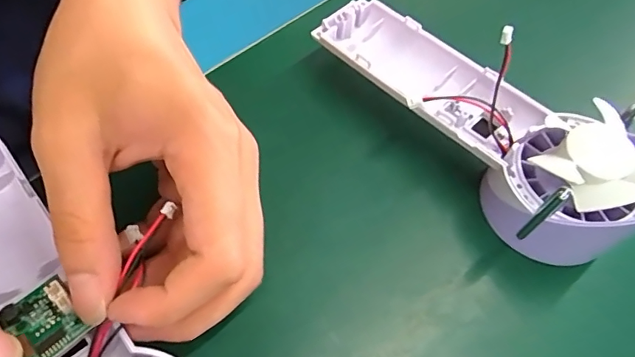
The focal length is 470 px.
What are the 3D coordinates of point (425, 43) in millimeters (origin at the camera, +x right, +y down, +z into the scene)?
(56, -70, 249)

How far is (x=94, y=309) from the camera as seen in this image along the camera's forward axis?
0.153 m

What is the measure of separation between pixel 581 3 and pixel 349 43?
67.4 cm

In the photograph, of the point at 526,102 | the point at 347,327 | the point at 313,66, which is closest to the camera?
the point at 347,327

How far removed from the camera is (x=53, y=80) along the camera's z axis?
0.518ft

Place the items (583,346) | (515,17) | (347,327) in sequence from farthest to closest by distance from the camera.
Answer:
1. (515,17)
2. (583,346)
3. (347,327)

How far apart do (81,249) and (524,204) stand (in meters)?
0.173

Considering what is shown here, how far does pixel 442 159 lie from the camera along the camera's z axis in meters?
0.249

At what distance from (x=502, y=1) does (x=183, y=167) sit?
3.291 feet

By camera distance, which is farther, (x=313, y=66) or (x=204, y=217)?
(x=313, y=66)

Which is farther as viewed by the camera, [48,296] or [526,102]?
[526,102]

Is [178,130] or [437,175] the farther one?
[437,175]

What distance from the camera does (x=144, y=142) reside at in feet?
0.513

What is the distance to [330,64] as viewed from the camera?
0.892 feet

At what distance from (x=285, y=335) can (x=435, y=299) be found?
0.068 metres

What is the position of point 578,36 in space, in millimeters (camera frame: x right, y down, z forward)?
(424, -231, 797)

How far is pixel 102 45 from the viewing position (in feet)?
0.525

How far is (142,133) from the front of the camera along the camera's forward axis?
0.509 ft

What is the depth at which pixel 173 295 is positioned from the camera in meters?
0.148

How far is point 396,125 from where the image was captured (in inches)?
10.08

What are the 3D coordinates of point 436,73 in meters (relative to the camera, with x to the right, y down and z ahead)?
(0.060, -0.053, 0.243)

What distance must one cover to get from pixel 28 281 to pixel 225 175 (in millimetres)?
100

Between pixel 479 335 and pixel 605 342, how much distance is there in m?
0.195
